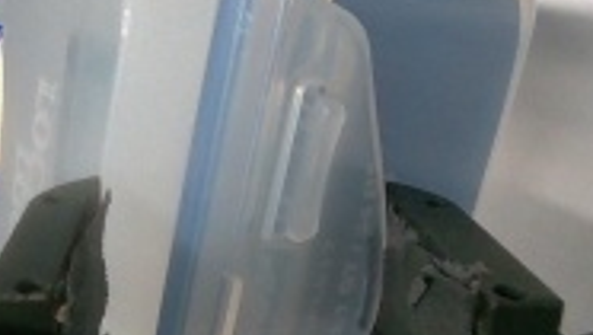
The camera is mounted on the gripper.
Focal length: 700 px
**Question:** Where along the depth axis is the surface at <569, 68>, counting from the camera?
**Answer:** 17.6 cm

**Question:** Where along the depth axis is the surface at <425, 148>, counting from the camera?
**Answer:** 12.9 cm

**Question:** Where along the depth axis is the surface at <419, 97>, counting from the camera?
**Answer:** 12.0 cm

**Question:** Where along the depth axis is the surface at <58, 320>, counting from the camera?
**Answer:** 6.9 cm

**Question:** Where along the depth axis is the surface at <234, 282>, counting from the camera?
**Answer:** 8.5 cm

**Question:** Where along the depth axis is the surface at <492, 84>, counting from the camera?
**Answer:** 13.6 cm

